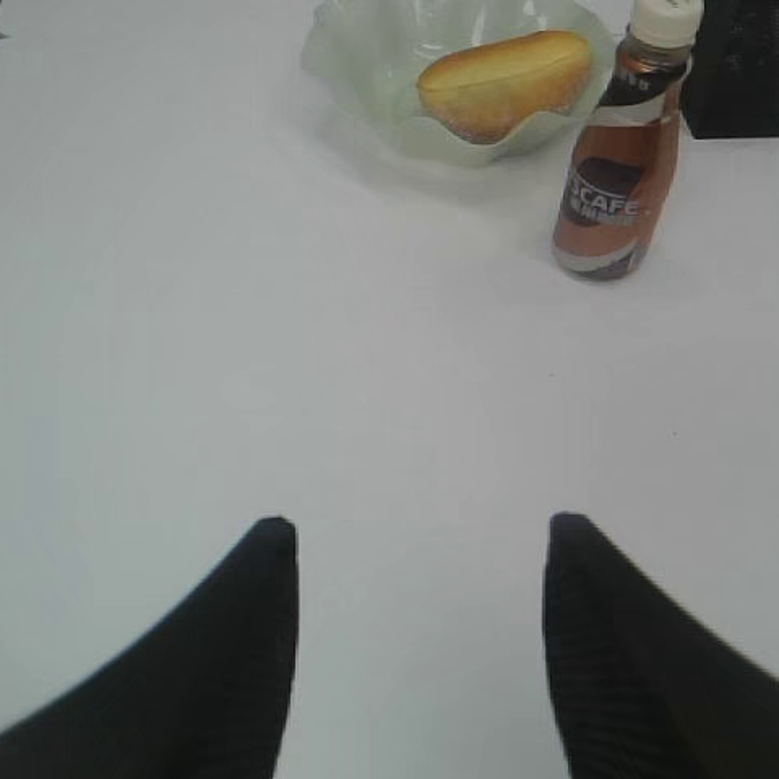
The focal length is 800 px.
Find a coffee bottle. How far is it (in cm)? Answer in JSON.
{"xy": [624, 158], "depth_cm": 42.3}
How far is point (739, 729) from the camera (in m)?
0.07
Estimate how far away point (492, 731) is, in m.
0.33
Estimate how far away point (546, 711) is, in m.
0.33
